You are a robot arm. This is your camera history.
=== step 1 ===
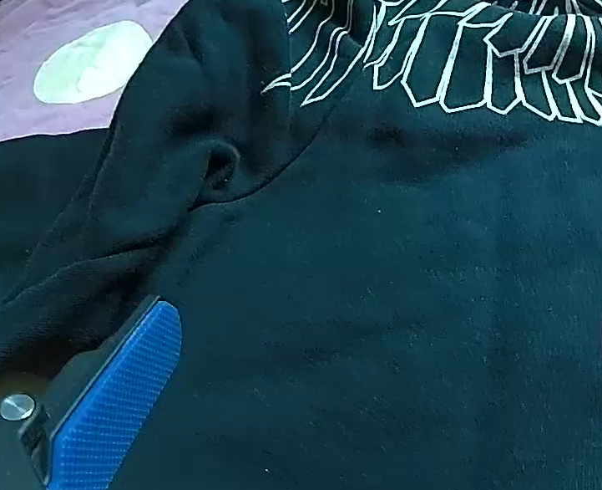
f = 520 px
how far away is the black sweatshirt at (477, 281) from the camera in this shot Approx. 18.5 centimetres.
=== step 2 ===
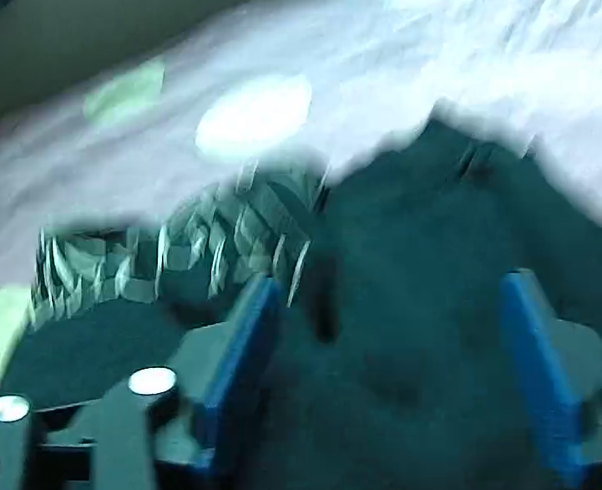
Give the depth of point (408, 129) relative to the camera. Approx. 34.1 centimetres.
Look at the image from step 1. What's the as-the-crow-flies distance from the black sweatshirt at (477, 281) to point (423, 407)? Approx. 5.3 centimetres.
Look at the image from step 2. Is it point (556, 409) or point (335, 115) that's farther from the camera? Point (335, 115).
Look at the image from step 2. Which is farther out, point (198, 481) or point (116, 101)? Point (116, 101).
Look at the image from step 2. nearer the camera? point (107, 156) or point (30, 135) Point (107, 156).
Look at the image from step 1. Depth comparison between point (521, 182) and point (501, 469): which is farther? Point (521, 182).
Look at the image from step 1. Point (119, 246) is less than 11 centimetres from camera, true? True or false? False.
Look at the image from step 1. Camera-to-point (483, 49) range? Approx. 24.1 centimetres.
